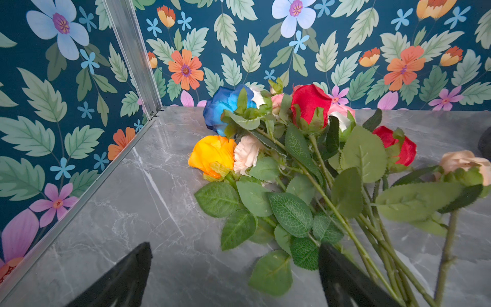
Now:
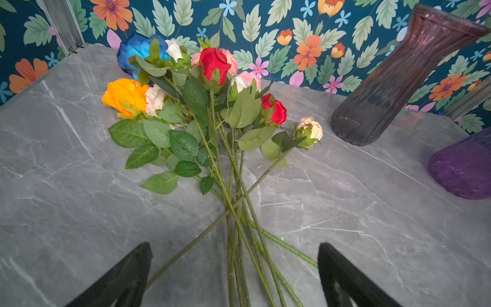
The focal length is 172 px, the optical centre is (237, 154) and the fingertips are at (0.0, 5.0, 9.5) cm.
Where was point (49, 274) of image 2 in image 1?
out of view
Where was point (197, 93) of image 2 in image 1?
[299, 142]
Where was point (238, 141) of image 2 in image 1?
[375, 205]
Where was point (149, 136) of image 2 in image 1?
[245, 202]
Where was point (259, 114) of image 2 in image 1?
[385, 158]
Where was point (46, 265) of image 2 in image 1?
out of view
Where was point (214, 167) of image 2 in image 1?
[343, 245]
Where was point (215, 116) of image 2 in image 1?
[325, 168]
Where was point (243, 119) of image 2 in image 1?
[368, 169]
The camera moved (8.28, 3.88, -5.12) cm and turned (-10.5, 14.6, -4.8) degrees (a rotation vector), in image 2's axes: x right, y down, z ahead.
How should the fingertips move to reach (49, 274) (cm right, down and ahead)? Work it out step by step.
Same point in image 1: out of view, so can't triangulate
Depth by eye ≈ 15.8 cm
Right of the camera ≈ -17.4 cm
Down from the camera ≈ 10.4 cm
Offset = (right, down, depth) − fingertips = (-17.4, 10.4, 15.8) − (0.0, 5.0, 9.5) = (-17.4, 5.4, 6.3) cm
Is that point where the fingertips would close? no
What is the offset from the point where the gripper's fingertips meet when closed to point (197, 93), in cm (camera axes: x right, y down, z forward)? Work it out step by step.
Same point in image 1: (299, 142)
Lens distortion: small
Without the rotation = (299, 142) rotated by (10.5, -14.6, 4.8) degrees = (256, 114)
Disparity in x = 256 − 197 = 59 px
Pixels from centre = 256 − 237 = 19 px
Depth = (focal length × move right − pixels from centre × move ahead) ÷ disparity = (172 × 8.28 − 19 × (-5.12)) ÷ 59 = (1424.16 − (-97.28)) ÷ 59 = 1521.44 ÷ 59 = 25.8 cm
Right of the camera ≈ -6.0 cm
Down from the camera ≈ -8.6 cm
Offset = (right, down, depth) − fingertips = (-6.0, -8.6, 25.8) − (0.0, 5.0, 9.5) = (-6.0, -13.6, 16.3) cm
Is that point where the fingertips would close? no
